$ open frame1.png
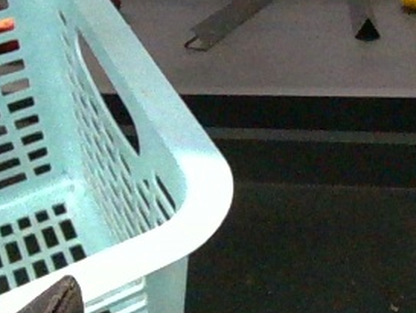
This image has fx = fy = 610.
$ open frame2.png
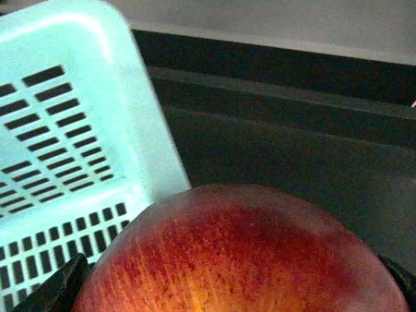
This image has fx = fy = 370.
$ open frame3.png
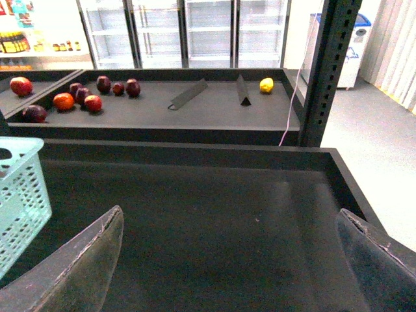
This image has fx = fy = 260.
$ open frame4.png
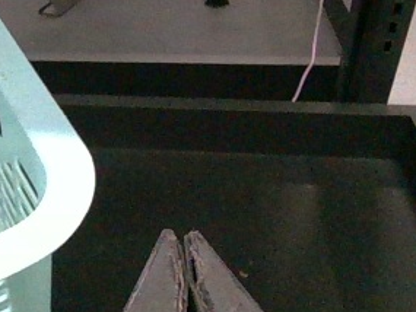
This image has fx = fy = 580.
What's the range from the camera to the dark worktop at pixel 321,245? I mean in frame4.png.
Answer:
684 millimetres
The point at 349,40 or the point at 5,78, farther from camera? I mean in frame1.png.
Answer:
the point at 349,40
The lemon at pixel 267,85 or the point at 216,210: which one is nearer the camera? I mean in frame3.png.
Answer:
the point at 216,210
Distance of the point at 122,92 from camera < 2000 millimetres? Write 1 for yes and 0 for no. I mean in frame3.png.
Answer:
1
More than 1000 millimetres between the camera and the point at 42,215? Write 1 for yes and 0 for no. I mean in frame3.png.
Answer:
0
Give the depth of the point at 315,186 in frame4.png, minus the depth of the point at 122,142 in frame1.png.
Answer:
443 millimetres
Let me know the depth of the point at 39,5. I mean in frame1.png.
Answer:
419 millimetres
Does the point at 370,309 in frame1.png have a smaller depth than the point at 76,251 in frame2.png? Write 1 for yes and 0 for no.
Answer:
0
